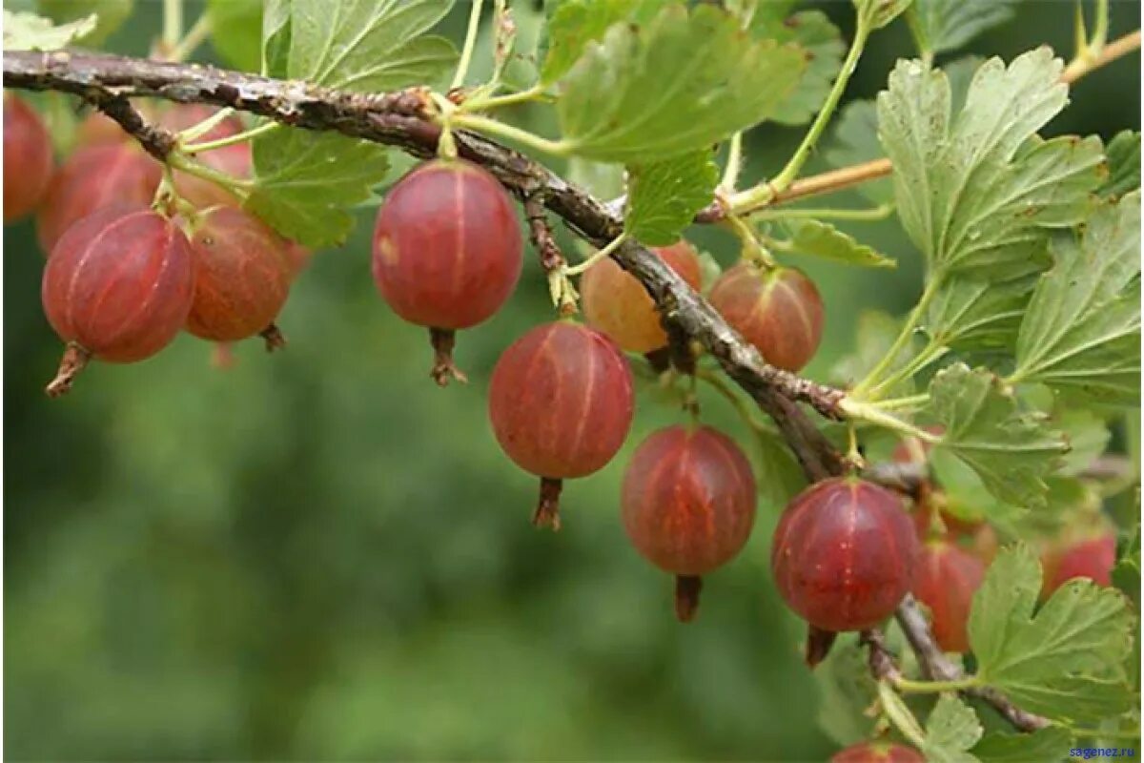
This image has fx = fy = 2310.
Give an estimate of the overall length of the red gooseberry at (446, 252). Approximately 1.0 inches
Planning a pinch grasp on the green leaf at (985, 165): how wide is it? Approximately 1.1 inches
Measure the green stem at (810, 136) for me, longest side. Approximately 1.1 inches
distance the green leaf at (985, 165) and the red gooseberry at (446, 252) Approximately 2.8 inches
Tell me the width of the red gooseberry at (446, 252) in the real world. Approximately 0.6 inches
